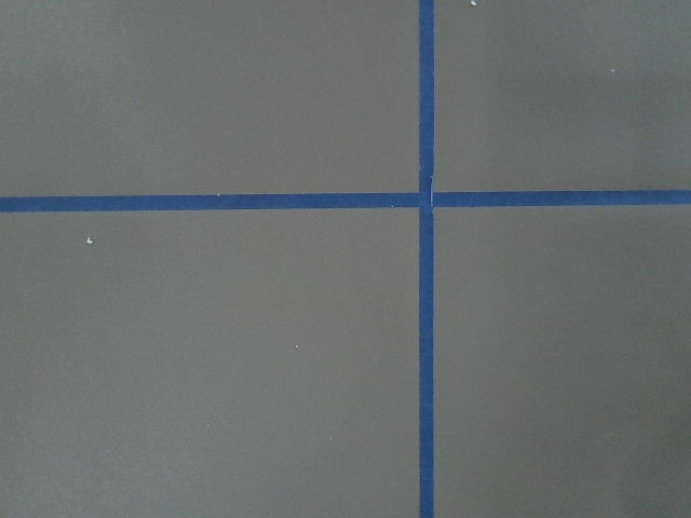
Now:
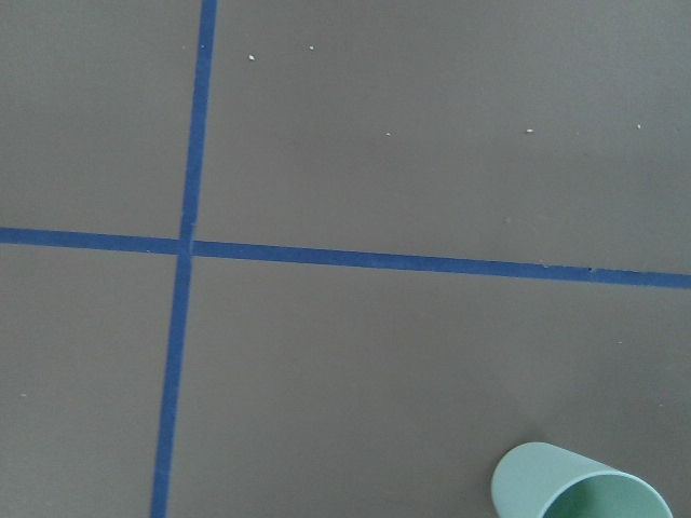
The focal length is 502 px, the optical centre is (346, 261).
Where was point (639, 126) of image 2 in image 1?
out of view
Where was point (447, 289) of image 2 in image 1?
out of view
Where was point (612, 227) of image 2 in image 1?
out of view
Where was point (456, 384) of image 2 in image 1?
out of view
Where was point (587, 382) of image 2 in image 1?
out of view
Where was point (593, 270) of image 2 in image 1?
out of view
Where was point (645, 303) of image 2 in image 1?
out of view
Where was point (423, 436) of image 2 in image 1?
out of view
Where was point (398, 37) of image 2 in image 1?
out of view
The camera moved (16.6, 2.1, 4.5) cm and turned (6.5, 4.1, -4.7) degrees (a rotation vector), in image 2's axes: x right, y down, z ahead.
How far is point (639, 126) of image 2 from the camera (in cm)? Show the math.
Same point in image 1: out of view, so can't triangulate
Depth ≈ 32.0 cm
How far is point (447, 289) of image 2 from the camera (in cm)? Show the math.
Same point in image 1: out of view, so can't triangulate
Depth ≈ 30.6 cm
